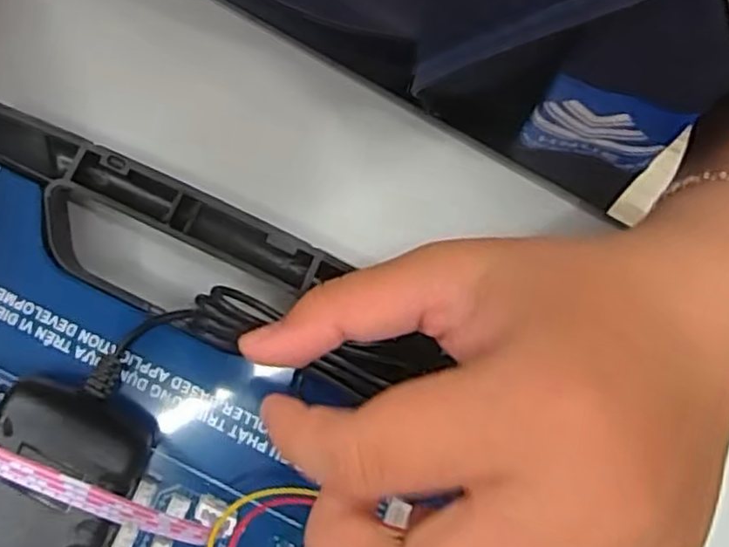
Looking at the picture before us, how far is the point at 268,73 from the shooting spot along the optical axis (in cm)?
29.0

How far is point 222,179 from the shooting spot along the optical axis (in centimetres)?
28.6

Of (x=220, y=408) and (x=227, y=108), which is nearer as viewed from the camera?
(x=220, y=408)

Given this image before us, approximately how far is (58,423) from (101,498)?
0.05 meters

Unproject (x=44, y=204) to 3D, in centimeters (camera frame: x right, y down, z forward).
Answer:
(-11.9, -2.5, 23.6)

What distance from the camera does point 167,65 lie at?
289mm

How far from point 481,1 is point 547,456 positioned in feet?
0.39

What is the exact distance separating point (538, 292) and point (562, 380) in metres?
0.03

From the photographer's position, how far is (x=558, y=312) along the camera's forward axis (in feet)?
0.56

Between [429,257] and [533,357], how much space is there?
4.9cm

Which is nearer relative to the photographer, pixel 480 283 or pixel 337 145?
pixel 480 283

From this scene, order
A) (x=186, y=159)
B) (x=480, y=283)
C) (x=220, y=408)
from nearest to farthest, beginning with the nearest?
(x=480, y=283) < (x=220, y=408) < (x=186, y=159)

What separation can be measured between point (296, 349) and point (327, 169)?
119 millimetres

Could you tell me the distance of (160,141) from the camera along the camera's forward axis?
0.930 feet

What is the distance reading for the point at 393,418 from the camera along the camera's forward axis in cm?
16.2

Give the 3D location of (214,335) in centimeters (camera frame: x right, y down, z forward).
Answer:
(-5.2, 2.0, 23.3)

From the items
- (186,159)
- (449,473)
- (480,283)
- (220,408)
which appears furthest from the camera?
(186,159)

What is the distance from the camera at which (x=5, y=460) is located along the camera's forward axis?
0.542 feet

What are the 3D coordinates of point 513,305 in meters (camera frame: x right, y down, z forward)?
(0.034, 0.006, 0.174)

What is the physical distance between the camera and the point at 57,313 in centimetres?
23.6

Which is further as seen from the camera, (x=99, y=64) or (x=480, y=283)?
(x=99, y=64)

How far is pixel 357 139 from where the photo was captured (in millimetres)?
296
